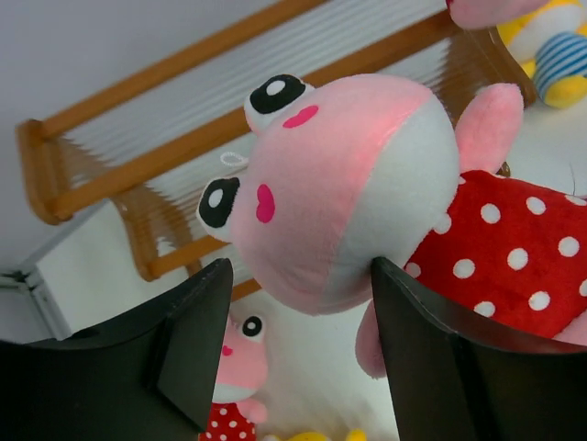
### How far should the end effector advance along its axis to be level with the pink stuffed toy near (361,174)?
0.5 inches

### In image terms, is the pink stuffed toy near (361,174) left of the end effector? True or false?
false

